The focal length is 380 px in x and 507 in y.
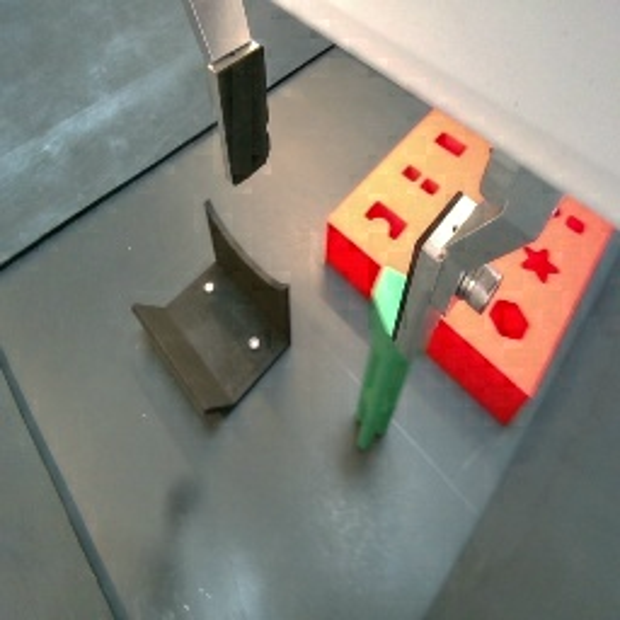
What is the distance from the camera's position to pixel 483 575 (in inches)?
11.00

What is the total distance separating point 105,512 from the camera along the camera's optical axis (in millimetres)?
320

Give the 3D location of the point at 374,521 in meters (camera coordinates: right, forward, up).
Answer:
(0.060, 0.318, -0.135)

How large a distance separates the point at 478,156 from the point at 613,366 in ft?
0.73

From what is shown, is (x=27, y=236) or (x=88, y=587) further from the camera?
(x=27, y=236)

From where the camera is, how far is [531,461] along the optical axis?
1.055ft

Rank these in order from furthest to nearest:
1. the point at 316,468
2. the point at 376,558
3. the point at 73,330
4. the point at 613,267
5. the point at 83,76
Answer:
the point at 83,76 > the point at 613,267 > the point at 73,330 > the point at 316,468 > the point at 376,558

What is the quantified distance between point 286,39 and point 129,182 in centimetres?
30.7

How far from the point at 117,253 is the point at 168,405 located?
6.81 inches

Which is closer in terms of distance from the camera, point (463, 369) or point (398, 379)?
point (398, 379)

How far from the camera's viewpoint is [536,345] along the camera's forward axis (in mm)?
337

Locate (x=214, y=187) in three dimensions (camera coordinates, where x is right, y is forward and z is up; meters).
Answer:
(-0.117, 0.498, 0.121)

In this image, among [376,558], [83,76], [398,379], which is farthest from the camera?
[83,76]

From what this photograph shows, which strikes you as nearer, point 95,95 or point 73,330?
point 73,330

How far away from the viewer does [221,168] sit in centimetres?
51.5

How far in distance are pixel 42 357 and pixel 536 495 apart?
46.8cm

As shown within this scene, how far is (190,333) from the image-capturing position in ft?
1.28

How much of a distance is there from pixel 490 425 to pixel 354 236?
0.19 m

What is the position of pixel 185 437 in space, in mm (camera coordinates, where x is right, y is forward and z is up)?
(-109, 349, -89)

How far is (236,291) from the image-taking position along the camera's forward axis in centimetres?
41.4

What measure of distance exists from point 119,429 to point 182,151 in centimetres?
30.9

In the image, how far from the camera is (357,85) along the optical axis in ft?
1.99

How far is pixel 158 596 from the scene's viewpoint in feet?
0.96
